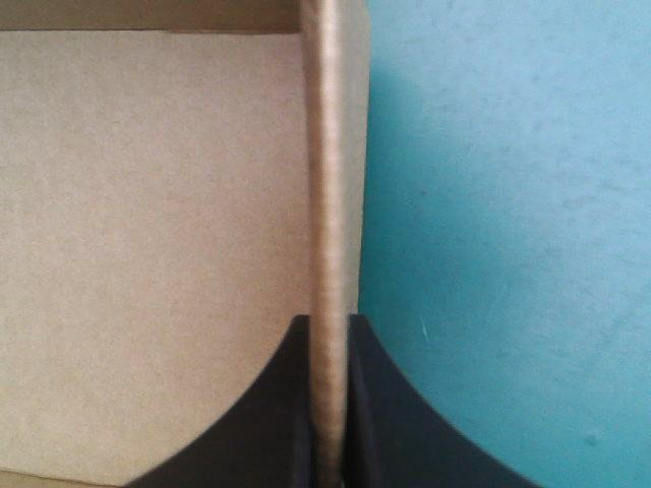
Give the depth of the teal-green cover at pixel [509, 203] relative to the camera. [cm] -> 19
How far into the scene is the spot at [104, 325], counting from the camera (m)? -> 0.21
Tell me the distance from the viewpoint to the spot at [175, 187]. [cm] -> 19
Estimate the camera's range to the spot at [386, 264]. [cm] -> 21
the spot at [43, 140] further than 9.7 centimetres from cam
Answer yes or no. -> Yes.
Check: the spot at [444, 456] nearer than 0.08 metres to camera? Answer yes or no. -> Yes.
